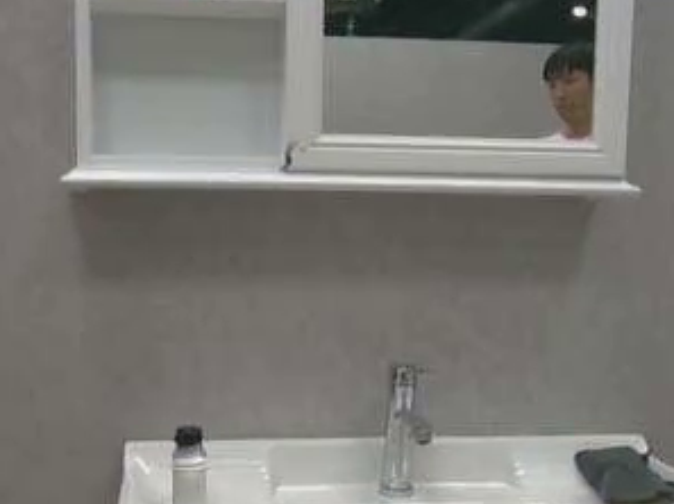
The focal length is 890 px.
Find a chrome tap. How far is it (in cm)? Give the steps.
Location: (407, 427)
Opposite edges: (402, 495), (415, 367)
Apparent size = sqrt((415 - 402)^2 + (495 - 367)^2) = 129 px
Physical size: about 19.1 cm
Distance = focal length * physical size / apparent size = 890 * 19.1 / 129 = 131.8 cm
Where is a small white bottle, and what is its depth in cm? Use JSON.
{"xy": [189, 459], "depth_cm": 95.7}
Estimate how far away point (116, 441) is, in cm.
131.5
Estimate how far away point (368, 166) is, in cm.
118.8
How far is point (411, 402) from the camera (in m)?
1.256
